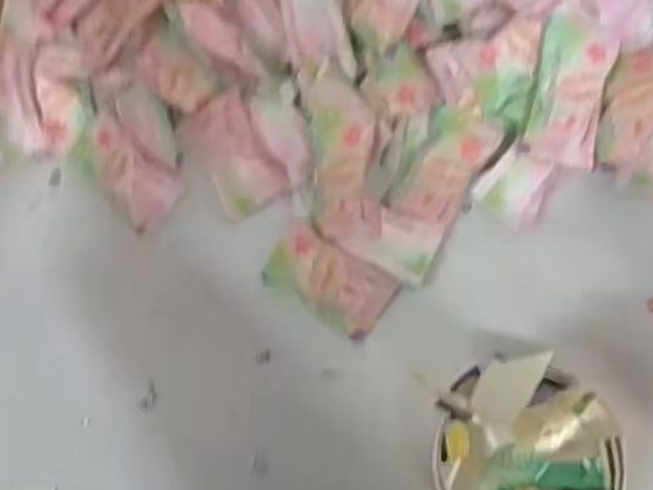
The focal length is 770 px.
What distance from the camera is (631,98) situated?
358mm

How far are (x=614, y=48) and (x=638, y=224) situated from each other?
8.5 cm

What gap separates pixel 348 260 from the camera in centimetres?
38.6

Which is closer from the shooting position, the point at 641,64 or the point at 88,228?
the point at 641,64

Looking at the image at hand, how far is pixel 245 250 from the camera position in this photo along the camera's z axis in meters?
0.410

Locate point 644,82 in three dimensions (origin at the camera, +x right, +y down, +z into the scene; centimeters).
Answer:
(14.6, -7.4, 35.6)

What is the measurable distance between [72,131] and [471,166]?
0.221m

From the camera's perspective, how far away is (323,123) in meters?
0.391

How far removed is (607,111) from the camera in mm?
368

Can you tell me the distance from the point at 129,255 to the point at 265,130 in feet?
0.330

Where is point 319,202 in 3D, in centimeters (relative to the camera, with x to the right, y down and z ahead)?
(-0.4, -2.2, 40.2)

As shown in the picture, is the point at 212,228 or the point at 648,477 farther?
the point at 212,228

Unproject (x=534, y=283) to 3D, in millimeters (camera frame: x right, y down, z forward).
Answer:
(104, 20, 381)

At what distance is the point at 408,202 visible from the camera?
0.393 m

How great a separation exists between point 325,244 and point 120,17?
162 millimetres

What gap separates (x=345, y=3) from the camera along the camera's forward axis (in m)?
0.400

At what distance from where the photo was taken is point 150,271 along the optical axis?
0.416 metres

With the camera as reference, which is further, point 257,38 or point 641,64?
point 257,38

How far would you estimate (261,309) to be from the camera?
402mm

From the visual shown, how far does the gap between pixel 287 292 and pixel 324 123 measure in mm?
89

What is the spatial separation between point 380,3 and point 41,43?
0.609 ft
